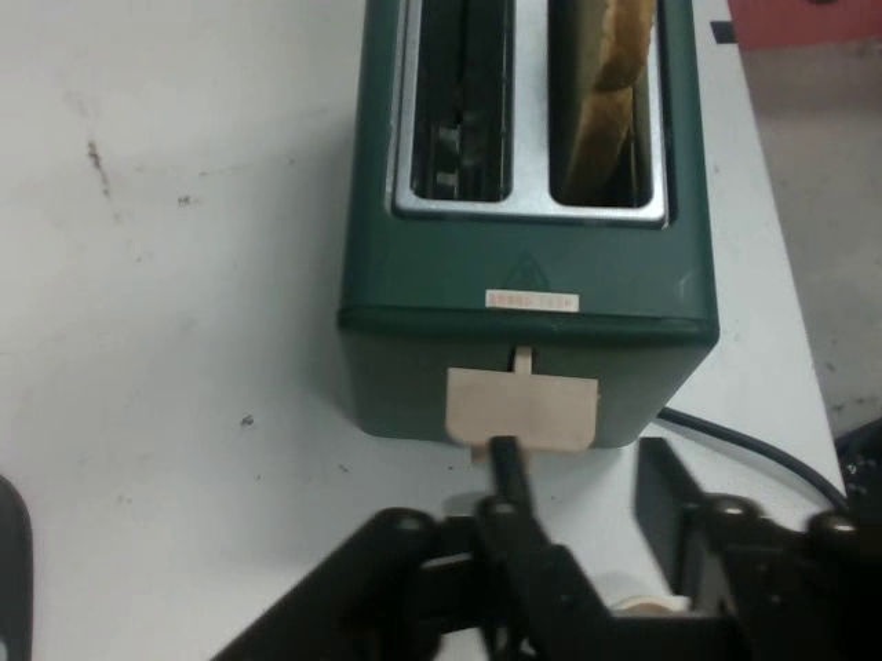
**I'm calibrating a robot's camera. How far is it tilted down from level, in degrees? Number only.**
68

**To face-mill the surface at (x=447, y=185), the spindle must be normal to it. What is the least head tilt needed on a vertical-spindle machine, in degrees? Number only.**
10

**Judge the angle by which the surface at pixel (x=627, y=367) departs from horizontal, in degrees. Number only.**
89

